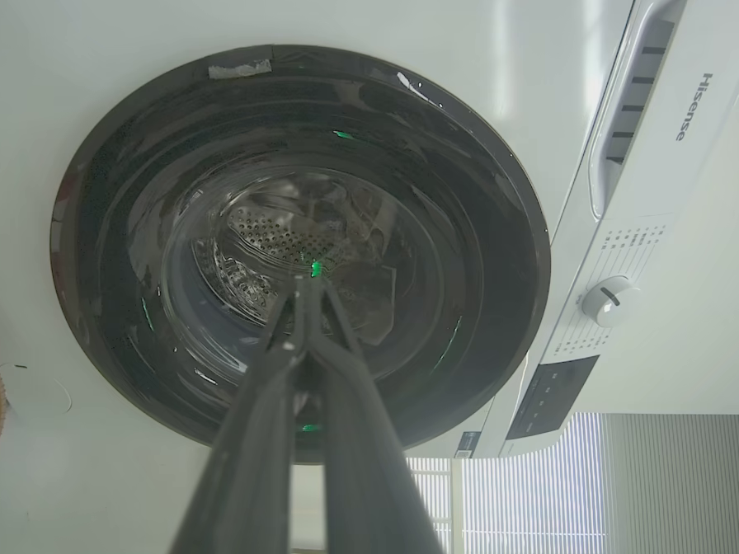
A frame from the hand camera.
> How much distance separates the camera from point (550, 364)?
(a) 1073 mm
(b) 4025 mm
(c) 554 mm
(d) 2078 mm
c
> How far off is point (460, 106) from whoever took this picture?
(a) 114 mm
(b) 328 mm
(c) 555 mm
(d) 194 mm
b
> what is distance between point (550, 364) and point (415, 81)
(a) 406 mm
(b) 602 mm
a
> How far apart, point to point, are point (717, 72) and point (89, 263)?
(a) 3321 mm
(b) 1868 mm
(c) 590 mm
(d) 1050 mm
c
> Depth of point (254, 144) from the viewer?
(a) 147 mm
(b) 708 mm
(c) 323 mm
c
